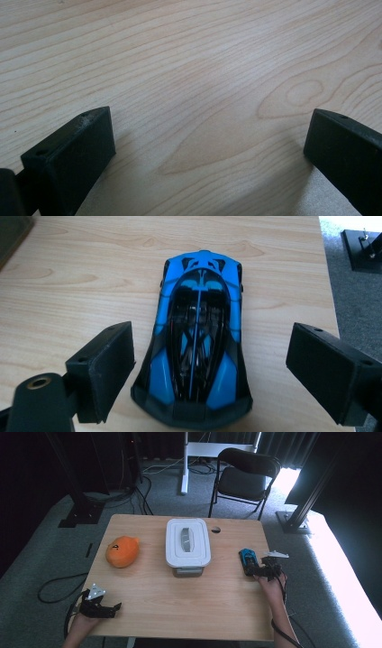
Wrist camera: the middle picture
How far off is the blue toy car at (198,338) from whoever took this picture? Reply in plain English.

The blue toy car at (198,338) sits 12.7 centimeters from the camera.

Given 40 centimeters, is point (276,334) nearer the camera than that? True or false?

true

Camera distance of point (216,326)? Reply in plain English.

Looking through the camera, point (216,326) is about 13.1 centimeters away.

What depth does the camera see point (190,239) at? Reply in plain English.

Seen from the camera, point (190,239) lies at a depth of 21.9 centimeters.

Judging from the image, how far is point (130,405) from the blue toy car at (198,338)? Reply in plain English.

distance from point (130,405) to the blue toy car at (198,338) is roughly 6.9 centimeters

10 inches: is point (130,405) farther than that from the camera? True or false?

false

